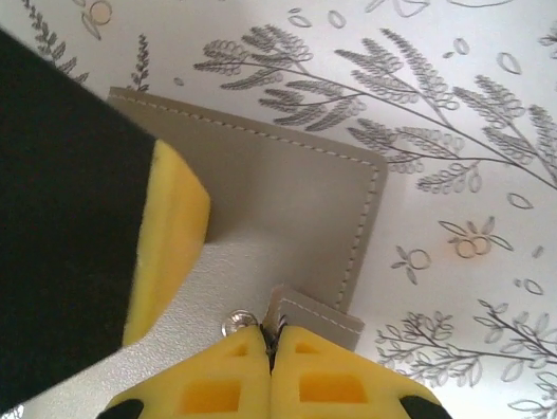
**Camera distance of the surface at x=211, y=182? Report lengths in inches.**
approximately 4.4 in

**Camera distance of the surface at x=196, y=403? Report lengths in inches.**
approximately 2.8 in

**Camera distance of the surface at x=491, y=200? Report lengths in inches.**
approximately 4.5 in

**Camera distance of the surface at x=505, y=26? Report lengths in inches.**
approximately 4.3 in

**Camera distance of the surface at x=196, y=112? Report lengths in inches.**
approximately 4.7 in

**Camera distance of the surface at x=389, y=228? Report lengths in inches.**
approximately 4.6 in

